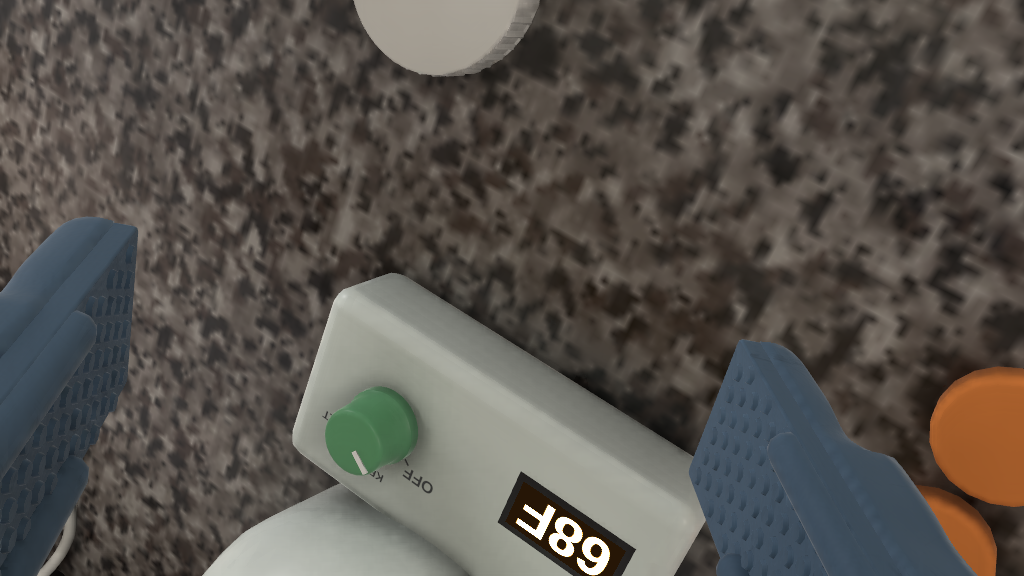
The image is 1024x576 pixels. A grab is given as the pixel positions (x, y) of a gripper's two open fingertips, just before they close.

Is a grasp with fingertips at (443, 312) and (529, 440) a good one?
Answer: No

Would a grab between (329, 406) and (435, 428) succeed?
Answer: Yes

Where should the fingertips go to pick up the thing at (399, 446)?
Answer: [[329, 411], [436, 440]]

